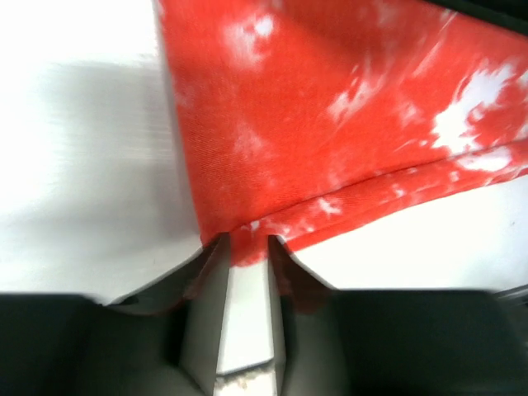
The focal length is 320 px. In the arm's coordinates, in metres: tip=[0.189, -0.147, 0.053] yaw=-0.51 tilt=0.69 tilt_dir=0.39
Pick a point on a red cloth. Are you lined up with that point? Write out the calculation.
Red cloth: pixel (331, 115)
Where the gripper would land if lowered vertically: (229, 221)
Offset right in the image ≈ 0.062 m
Offset up in the image ≈ 0.051 m
Image right, in the arm's axes = (cos(yaw), sin(yaw)) = (cos(-0.51), sin(-0.51)) = (0.873, -0.488)
Image up, in the arm's axes = (-sin(yaw), cos(yaw)) = (0.488, 0.873)
Move = offset right * image right + offset up * image up = 0.062 * (0.873, -0.488) + 0.051 * (0.488, 0.873) = (0.079, 0.014) m
New position = tip + move = (0.189, -0.147) + (0.079, 0.014) = (0.268, -0.133) m
Distance to move = sqrt(0.079^2 + 0.014^2) = 0.080 m
Lined up (within 0.02 m)? 0.080 >= 0.02, so no
